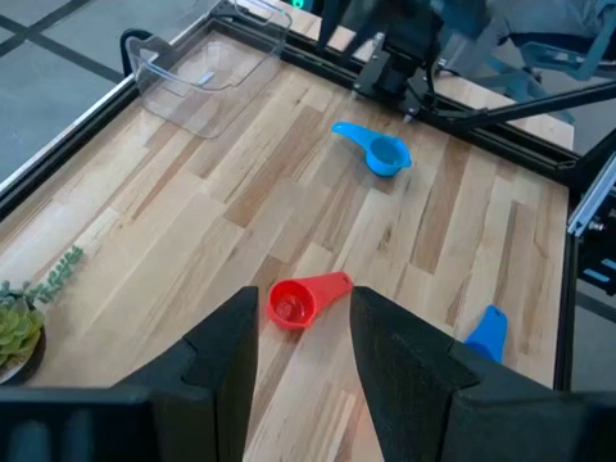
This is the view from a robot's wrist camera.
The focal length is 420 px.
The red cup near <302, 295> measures 2.1 inches across.
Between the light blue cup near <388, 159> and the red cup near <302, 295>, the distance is 11.3 inches.
